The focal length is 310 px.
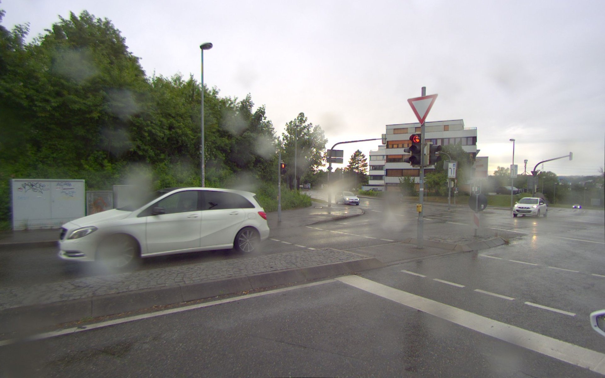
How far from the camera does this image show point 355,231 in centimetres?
1166

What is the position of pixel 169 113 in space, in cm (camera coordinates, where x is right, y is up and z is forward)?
(-763, 417, 1741)

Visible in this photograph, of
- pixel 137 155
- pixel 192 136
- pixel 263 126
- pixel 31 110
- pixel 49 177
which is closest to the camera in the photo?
pixel 49 177

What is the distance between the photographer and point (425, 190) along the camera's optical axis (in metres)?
65.7

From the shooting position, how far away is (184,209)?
6577 mm

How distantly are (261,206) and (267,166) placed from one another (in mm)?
19101

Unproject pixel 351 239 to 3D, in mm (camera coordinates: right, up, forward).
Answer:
(1413, -1408, 9407)

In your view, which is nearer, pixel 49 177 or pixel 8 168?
pixel 49 177

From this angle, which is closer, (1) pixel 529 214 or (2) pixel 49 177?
(2) pixel 49 177

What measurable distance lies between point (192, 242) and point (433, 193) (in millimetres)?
58684

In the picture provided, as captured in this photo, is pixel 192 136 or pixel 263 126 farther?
pixel 263 126

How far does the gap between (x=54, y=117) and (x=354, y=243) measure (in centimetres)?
1311

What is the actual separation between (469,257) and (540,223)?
9110 millimetres

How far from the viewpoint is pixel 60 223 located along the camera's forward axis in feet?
33.3

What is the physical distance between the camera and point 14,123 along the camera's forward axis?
11.8m

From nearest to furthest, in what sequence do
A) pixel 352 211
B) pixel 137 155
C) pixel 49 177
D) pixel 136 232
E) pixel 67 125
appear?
pixel 136 232 < pixel 49 177 < pixel 67 125 < pixel 137 155 < pixel 352 211

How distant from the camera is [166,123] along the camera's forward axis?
655 inches

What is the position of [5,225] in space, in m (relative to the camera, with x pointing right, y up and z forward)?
(-9.09, -1.00, 9.43)

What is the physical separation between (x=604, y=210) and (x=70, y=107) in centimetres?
3288

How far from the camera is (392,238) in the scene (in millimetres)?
9958

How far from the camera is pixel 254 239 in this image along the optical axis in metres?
7.63

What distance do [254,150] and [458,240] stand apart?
713 inches

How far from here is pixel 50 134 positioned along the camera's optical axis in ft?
41.6
